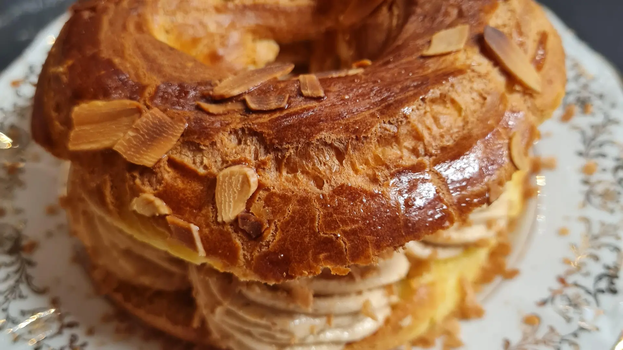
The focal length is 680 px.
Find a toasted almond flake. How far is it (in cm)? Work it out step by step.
Pixel: (249, 80)
Edge pixels: (212, 94), (293, 64)
Size in pixels = √((293 − 212)² + (94 − 64)²) = 86 px
Physical size ≈ 1.5 cm
Distance = focal length × physical size ÷ size in pixels = 680 × 1.5 ÷ 86 = 11.9 cm
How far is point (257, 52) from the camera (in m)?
0.15
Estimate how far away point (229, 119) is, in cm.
11.2
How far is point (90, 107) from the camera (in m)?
0.11
